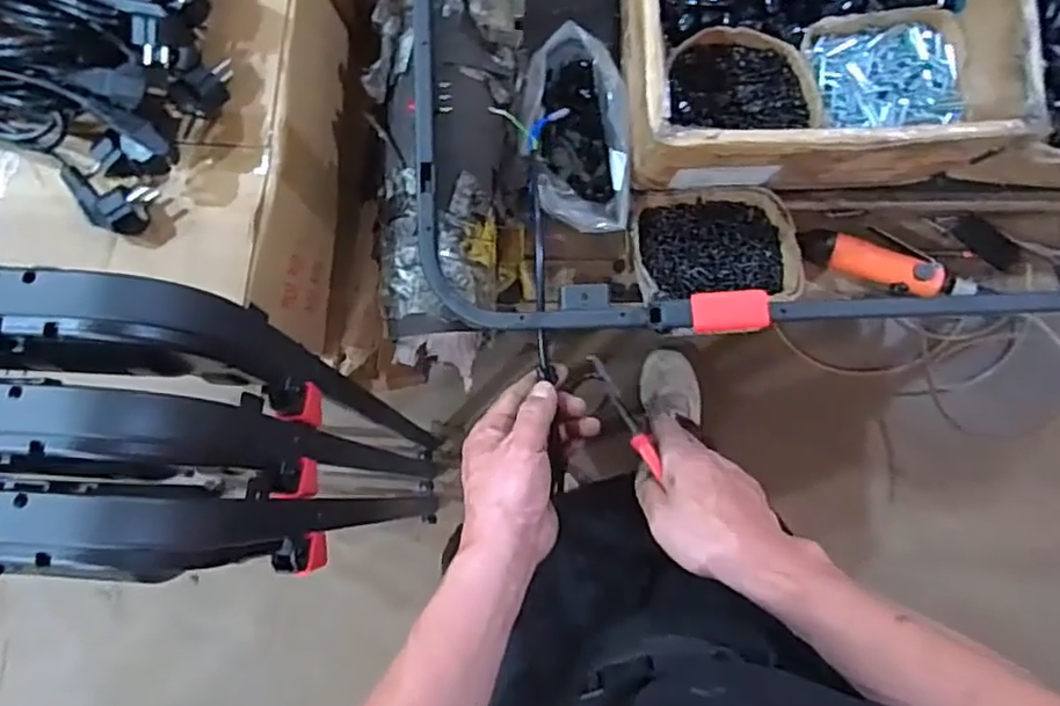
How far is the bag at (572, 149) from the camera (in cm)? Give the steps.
Edges: (571, 21), (576, 231)
True size ≈ 23.0 cm
Apparent size = √((576 - 571)² + (231 - 21)²) = 210 px
Focal length ≈ 690 px
Depth = focal length × true size / apparent size = 690 × 23.0 / 210 = 75.6 cm
